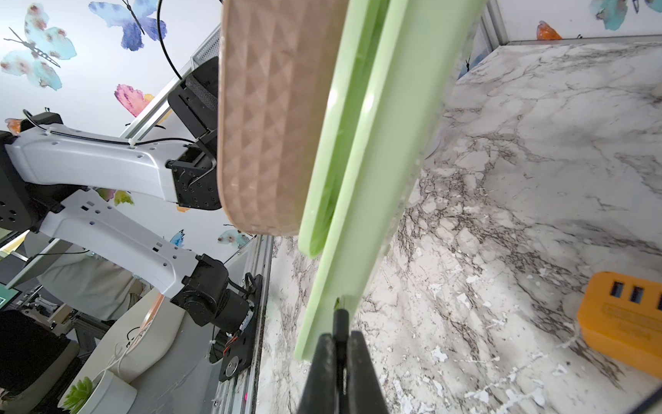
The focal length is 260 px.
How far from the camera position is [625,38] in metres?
0.379

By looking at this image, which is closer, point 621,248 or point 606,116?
point 621,248

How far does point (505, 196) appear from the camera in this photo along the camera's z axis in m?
0.328

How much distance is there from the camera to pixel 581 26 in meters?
0.439

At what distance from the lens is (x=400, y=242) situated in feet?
1.293

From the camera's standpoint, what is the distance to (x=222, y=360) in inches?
19.57

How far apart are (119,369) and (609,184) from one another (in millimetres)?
965

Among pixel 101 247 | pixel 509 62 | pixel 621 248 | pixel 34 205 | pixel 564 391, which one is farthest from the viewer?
pixel 509 62

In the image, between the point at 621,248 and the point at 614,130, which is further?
the point at 614,130

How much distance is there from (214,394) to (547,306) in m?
0.502

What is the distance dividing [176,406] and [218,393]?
13.6 cm

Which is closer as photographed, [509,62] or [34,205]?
[34,205]

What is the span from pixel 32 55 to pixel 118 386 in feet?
2.288

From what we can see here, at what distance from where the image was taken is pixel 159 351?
25.92 inches

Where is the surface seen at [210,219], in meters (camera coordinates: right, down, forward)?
(-0.349, 0.032, 0.755)

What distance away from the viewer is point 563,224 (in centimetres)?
26.4

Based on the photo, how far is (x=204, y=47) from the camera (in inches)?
20.16

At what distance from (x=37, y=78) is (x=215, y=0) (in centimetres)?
42.0

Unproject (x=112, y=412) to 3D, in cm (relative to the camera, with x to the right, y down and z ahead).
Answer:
(-48.9, 42.8, 59.0)

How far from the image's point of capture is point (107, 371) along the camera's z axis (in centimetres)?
60.9

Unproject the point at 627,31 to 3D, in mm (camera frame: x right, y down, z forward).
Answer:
(453, -250, 384)

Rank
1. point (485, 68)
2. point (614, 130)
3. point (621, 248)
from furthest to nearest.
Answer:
point (485, 68), point (614, 130), point (621, 248)

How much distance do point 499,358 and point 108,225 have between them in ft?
1.627
